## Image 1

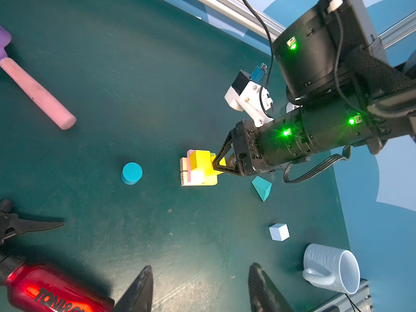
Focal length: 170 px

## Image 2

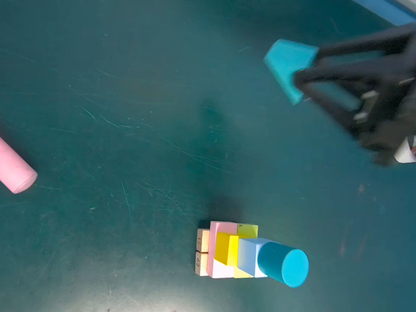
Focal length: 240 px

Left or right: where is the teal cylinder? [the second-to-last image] left
